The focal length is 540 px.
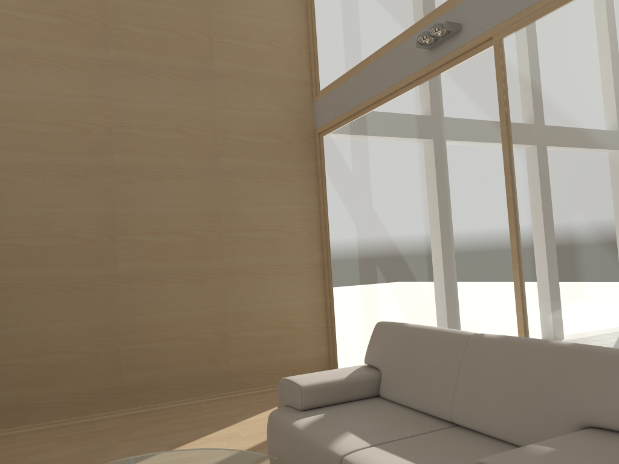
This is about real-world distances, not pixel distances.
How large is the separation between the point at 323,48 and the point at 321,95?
496 mm

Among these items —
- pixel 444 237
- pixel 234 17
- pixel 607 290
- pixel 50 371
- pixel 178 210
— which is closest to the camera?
pixel 607 290

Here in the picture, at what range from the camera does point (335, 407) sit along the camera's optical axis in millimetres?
2996

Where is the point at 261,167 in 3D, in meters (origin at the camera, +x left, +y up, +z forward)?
(0.50, 0.67, 5.56)

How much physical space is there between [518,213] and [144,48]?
3775 mm

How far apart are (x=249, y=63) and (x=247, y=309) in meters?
2.55

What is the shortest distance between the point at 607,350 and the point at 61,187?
4357 mm

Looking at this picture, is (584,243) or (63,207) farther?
(63,207)

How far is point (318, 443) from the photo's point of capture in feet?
8.13

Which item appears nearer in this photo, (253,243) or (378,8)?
(378,8)

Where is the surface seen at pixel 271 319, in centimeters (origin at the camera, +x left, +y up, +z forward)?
(39, -90, 547)

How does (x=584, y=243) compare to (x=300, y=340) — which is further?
(x=300, y=340)

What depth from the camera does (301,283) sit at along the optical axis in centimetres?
565

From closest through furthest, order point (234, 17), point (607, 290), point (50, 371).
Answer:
1. point (607, 290)
2. point (50, 371)
3. point (234, 17)

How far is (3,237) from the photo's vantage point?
14.8 ft

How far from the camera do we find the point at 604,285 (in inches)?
112

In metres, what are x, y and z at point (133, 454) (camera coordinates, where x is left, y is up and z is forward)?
(1.21, -1.54, 3.70)

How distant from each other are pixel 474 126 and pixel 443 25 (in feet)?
2.44

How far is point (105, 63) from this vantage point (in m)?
4.97

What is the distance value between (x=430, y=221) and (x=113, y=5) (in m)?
3.57

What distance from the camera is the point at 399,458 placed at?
217cm

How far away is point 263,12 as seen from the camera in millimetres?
5718

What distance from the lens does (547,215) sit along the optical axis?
10.4 feet
